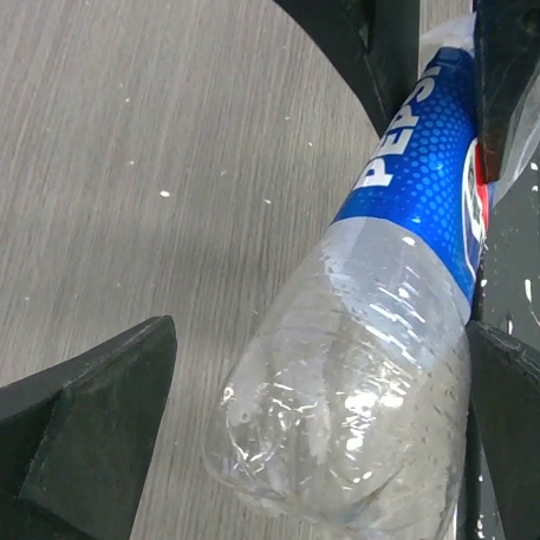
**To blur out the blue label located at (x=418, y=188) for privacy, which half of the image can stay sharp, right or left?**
Left

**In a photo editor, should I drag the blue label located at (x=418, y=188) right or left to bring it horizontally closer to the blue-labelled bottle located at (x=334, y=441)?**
Left

